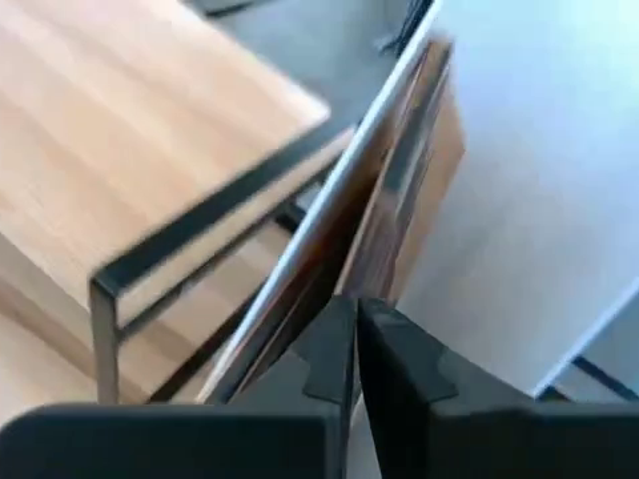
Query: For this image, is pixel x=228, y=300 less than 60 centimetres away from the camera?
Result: Yes
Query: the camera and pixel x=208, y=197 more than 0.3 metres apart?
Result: No
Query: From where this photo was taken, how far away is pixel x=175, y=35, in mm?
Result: 274 millimetres
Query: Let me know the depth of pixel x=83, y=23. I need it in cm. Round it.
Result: 25 centimetres
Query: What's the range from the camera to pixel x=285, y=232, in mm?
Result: 404 millimetres
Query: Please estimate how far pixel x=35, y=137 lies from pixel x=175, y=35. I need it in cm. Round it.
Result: 13 centimetres
